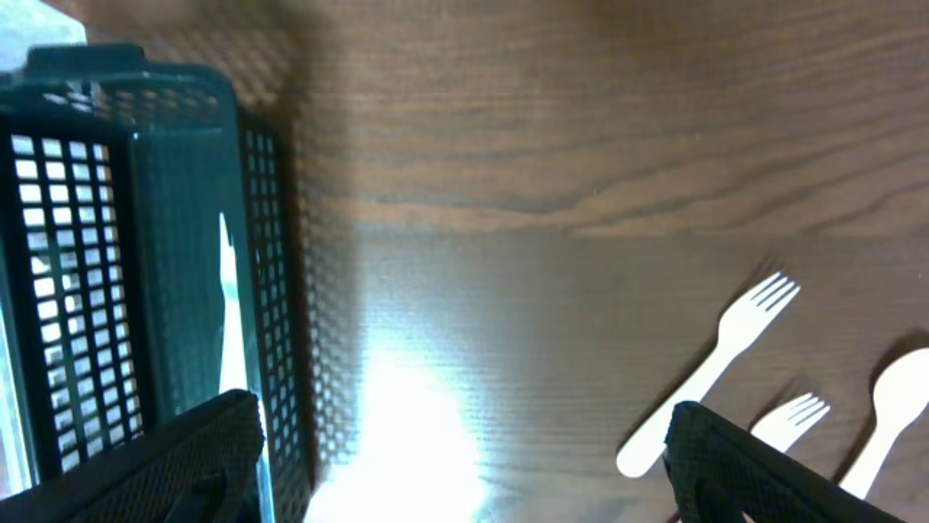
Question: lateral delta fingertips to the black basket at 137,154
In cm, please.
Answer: 21.0 cm to the left

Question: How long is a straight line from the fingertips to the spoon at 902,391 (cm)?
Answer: 34.9 cm

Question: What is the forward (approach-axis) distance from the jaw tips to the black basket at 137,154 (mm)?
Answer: 228 mm

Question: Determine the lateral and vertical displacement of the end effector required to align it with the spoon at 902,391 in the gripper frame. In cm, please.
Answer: 27.9 cm to the right / 12.8 cm down

